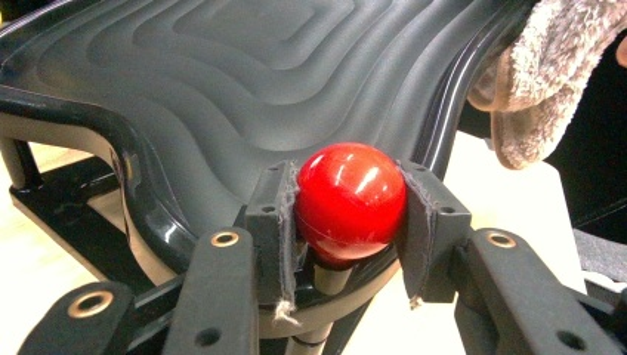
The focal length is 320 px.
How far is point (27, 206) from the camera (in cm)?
23.5
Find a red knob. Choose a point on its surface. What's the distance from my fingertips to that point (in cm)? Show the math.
Where the fingertips would meet: at (343, 196), depth ≈ 11.2 cm
Red knob: at (351, 201), depth ≈ 8.3 cm
Ahead = object depth − fingertip depth = 8.3 − 11.2 = -2.9 cm
Right of the fingertips ≈ -0.1 cm
Down from the fingertips ≈ 0.0 cm
Straight-line distance = √(ahead² + right² + down²) = √((-2.9)² + (-0.1)² + 0.0²) = 2.9 cm
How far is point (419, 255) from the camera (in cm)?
8.0
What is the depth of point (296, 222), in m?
0.09
